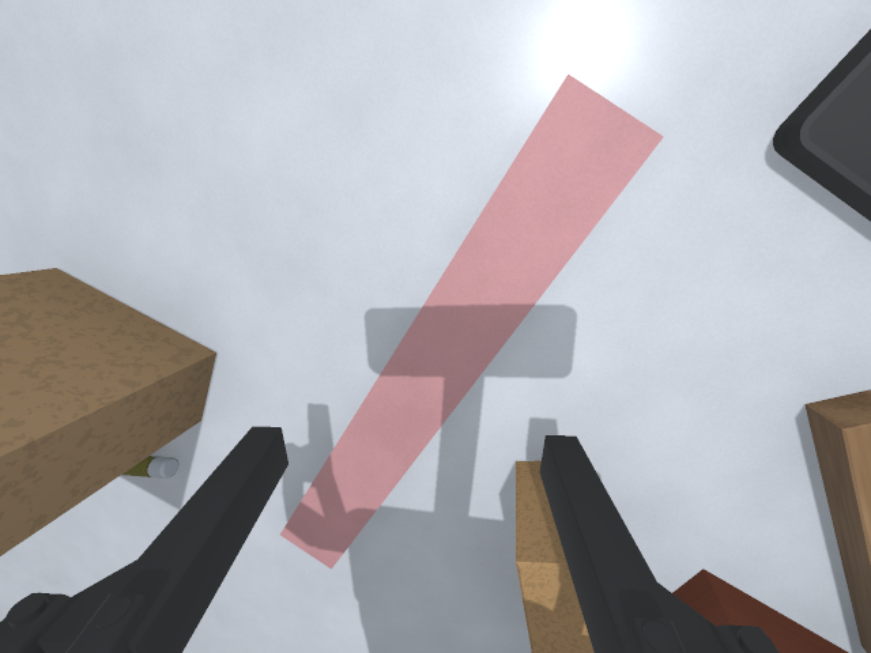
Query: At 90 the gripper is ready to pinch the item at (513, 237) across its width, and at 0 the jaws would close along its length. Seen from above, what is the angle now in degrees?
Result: 59°.
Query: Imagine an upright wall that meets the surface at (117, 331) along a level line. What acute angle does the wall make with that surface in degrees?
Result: 0°.
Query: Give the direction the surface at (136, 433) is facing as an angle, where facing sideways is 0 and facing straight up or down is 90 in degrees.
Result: 0°.
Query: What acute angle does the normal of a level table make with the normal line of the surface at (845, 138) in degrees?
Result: 0°.
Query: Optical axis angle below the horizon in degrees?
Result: 68°.
